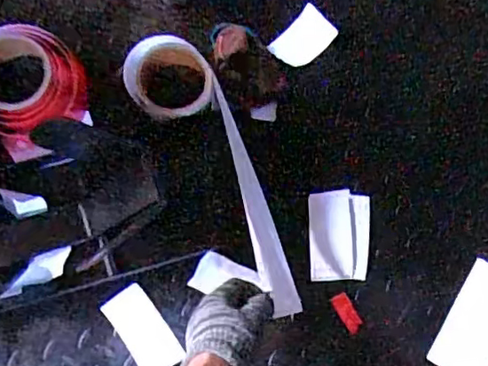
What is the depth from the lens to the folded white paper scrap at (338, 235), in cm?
72.8
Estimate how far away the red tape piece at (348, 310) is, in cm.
71.4
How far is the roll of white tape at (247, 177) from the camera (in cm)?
67.7
